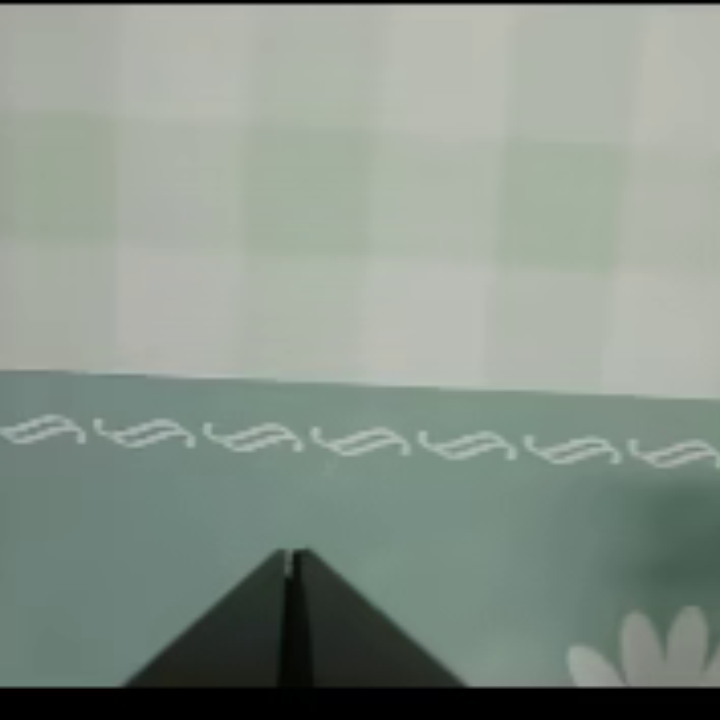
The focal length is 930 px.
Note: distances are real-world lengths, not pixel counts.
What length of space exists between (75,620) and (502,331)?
189mm

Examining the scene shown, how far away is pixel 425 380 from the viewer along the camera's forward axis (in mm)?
346

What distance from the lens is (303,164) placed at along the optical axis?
1.084 feet

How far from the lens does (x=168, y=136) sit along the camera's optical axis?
32.4 centimetres

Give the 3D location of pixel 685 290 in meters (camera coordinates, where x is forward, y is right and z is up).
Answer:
(0.353, 0.118, 0.025)

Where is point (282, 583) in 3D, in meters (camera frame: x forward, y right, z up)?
(0.171, -0.014, -0.042)

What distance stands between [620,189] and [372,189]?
0.089 metres

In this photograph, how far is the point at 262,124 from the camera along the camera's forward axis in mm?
327

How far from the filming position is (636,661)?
366 mm

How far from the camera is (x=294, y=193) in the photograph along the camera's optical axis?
331 mm

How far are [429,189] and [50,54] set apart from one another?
138 mm

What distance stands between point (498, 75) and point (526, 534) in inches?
6.55

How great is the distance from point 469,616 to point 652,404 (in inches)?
4.10

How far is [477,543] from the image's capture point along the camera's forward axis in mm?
351

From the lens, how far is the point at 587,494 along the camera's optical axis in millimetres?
356

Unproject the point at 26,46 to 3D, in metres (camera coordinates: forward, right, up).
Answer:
(0.314, -0.113, 0.107)

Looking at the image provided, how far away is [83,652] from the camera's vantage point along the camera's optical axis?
1.095ft

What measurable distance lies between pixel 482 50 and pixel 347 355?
0.378 feet
